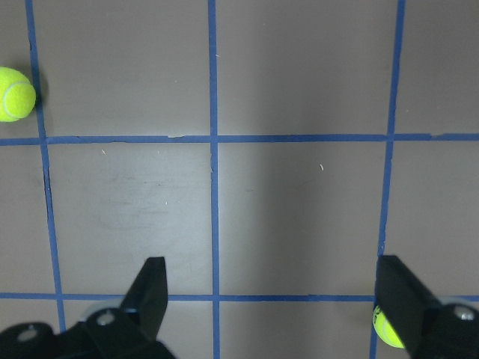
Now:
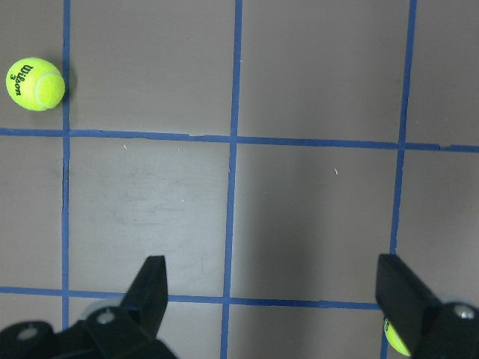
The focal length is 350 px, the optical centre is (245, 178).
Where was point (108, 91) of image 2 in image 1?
[81, 95]
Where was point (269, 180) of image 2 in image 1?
[253, 179]
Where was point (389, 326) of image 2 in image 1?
[379, 316]
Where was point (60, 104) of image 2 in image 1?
[33, 112]
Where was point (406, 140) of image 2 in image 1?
[395, 131]
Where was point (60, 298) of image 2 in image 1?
[54, 301]
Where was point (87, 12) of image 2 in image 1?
[50, 11]
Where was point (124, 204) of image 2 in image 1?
[108, 209]
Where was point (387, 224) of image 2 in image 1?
[375, 217]
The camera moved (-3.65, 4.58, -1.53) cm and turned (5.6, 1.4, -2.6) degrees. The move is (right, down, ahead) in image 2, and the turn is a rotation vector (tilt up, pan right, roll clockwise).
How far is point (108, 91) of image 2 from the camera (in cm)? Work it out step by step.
In image 1: (81, 95)
Lens distortion: small
Corrected for the turn = (81, 95) rotated by (-5.6, -1.4, 2.6) degrees = (77, 122)
Shift in x = 77 − 108 = -31 px
Pixels from centre = 77 − 245 = -168 px
Depth = (focal length × move right − pixels from centre × move ahead) ÷ shift = (350 × (-3.65) − (-168) × (-1.53)) ÷ (-31) = (-1277.5 − 257.04) ÷ (-31) = -1534.54 ÷ (-31) = 49.5 cm
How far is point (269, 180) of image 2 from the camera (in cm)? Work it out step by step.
In image 1: (253, 179)
Lens distortion: small
Corrected for the turn = (253, 179) rotated by (-5.6, -1.4, 2.6) degrees = (244, 213)
Shift in y = 213 − 180 = 33 px
Pixels from centre = 213 − 178 = 35 px
Depth = (focal length × move down − pixels from centre × move ahead) ÷ shift = (350 × 4.58 − 35 × (-1.53)) ÷ 33 = (1603 − (-53.55)) ÷ 33 = 1656.55 ÷ 33 = 50.2 cm
